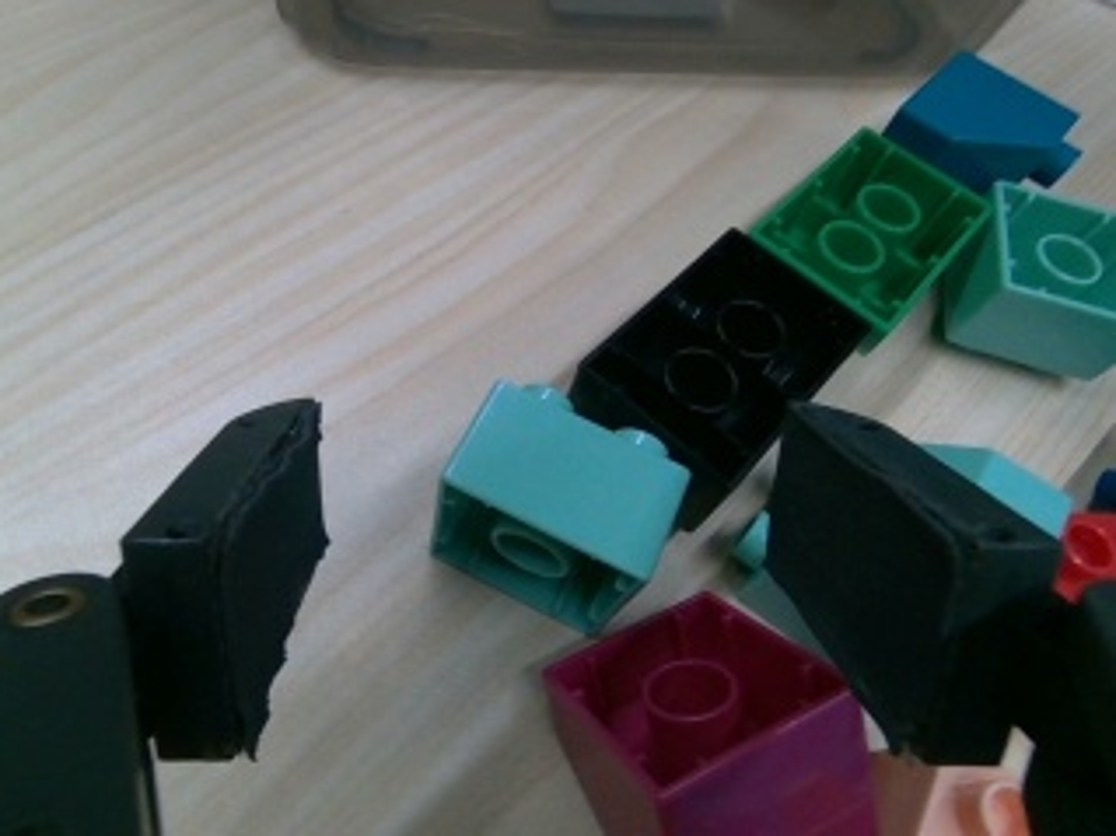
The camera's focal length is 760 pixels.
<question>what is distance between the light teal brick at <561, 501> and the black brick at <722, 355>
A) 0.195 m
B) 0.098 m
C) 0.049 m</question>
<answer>C) 0.049 m</answer>
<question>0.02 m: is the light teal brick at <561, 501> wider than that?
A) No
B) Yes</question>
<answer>B) Yes</answer>
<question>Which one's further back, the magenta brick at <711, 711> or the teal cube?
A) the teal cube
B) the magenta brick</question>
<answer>A) the teal cube</answer>
